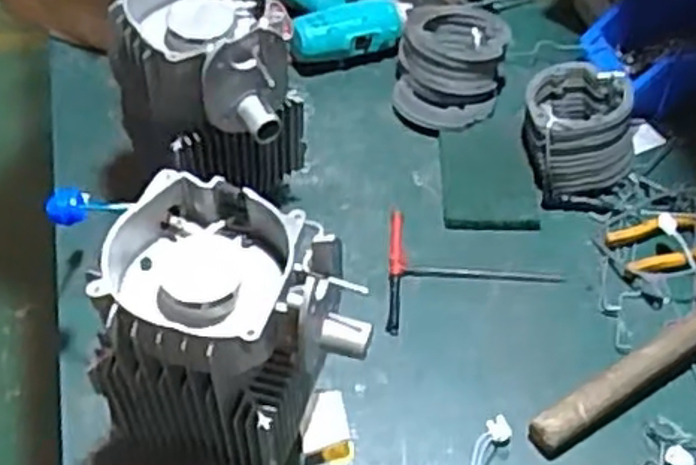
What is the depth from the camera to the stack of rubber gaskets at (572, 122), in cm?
87.6
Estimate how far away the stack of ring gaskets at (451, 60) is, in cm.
93.0
